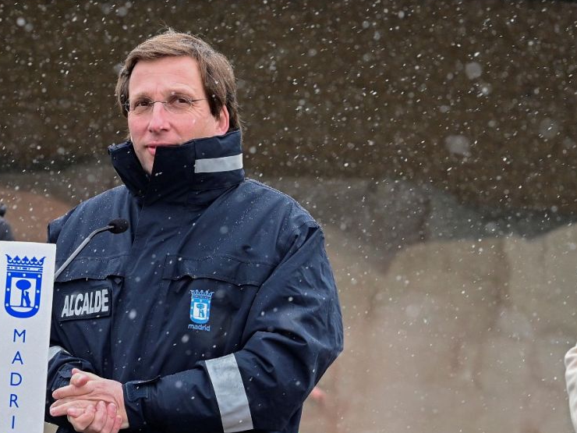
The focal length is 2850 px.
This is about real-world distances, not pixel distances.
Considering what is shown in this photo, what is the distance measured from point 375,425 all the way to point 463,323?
887 millimetres

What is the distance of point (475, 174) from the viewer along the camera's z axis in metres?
18.4

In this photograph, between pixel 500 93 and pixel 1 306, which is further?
pixel 500 93

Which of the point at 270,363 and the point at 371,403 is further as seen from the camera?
the point at 371,403

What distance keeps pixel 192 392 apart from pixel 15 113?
13.1 metres

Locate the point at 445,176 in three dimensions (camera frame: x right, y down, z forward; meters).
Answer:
(1.01, -0.26, 18.35)

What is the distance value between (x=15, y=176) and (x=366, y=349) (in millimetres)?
2491

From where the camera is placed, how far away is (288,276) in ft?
18.2

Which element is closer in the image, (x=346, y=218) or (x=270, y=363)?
(x=270, y=363)

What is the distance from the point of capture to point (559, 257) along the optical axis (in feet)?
59.7

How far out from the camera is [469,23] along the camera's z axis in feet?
59.5

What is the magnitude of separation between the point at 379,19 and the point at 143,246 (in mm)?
12589

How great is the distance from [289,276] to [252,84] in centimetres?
1288

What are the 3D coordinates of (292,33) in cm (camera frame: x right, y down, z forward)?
(2, -117, 1826)

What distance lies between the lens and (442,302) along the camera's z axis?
18.3m

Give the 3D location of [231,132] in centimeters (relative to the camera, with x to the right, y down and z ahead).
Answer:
(-12, -17, 589)

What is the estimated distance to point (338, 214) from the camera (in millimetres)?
18305

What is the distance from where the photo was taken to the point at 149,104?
581cm

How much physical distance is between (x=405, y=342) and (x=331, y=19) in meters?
2.12

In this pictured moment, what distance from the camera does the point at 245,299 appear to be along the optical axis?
219 inches

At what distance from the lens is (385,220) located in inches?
720
